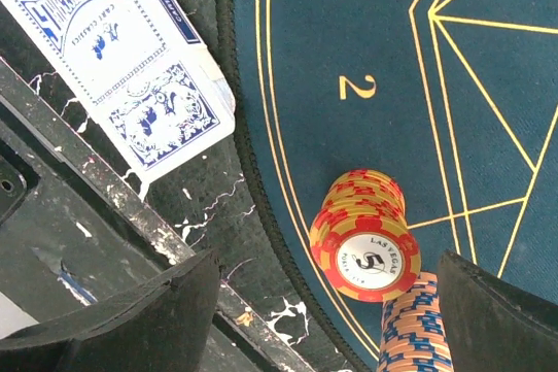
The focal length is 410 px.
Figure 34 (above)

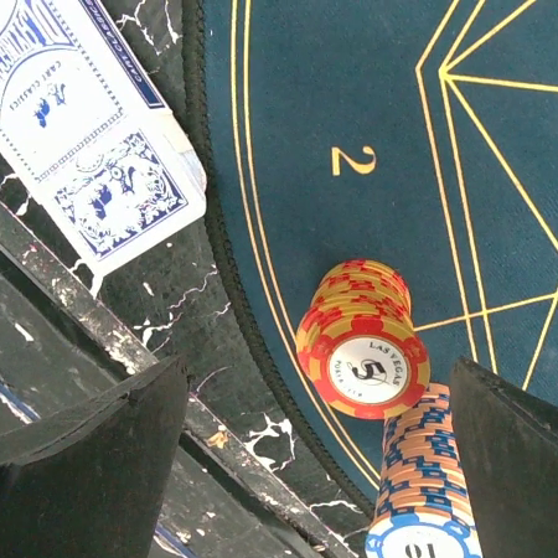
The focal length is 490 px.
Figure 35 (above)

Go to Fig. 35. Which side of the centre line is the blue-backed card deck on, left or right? left
